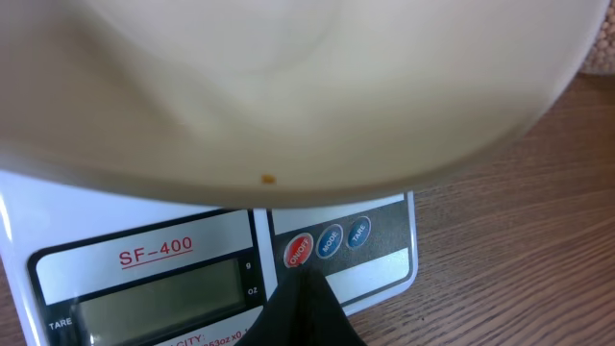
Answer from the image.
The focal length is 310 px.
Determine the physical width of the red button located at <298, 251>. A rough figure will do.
I'd put it at 1 cm.
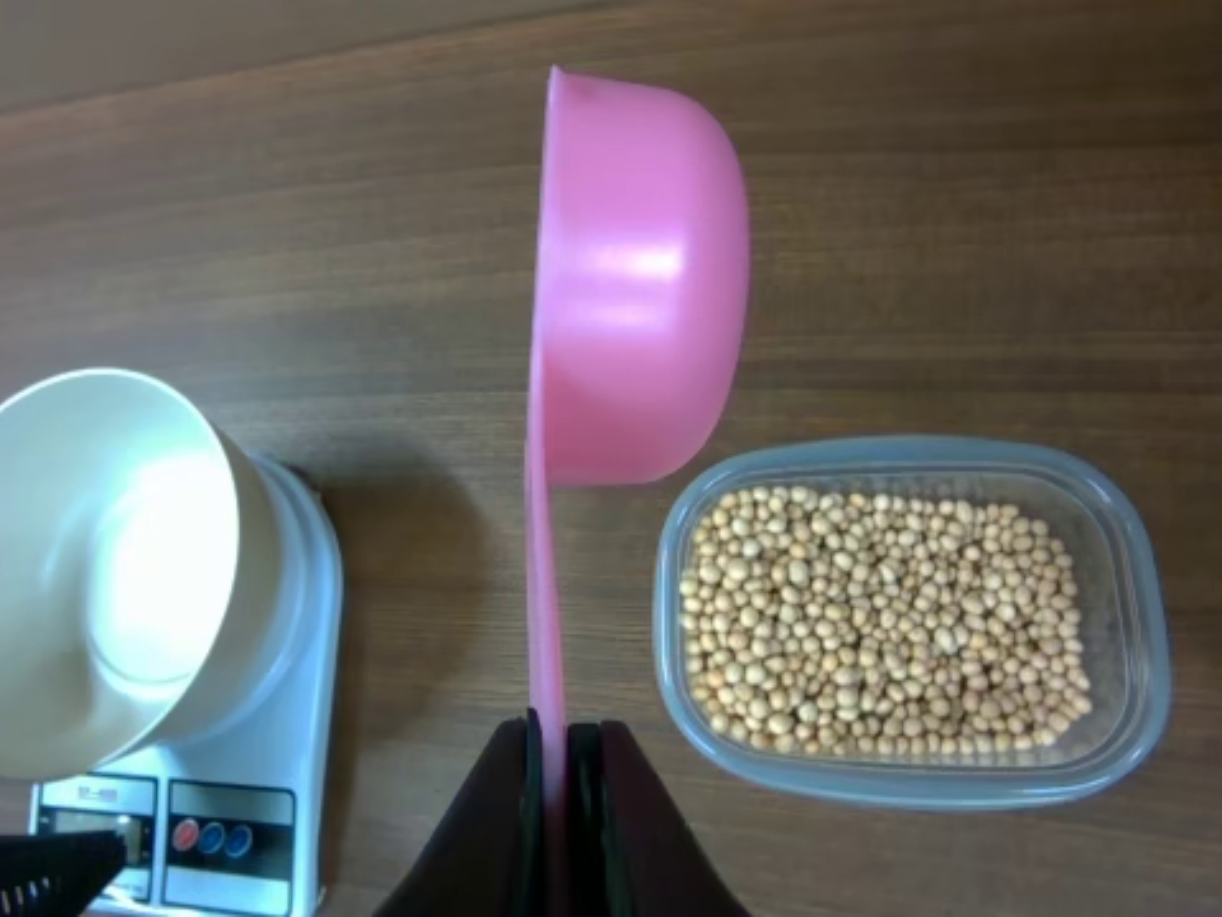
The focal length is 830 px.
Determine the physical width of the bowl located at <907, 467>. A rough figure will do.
I'd put it at 16 cm.
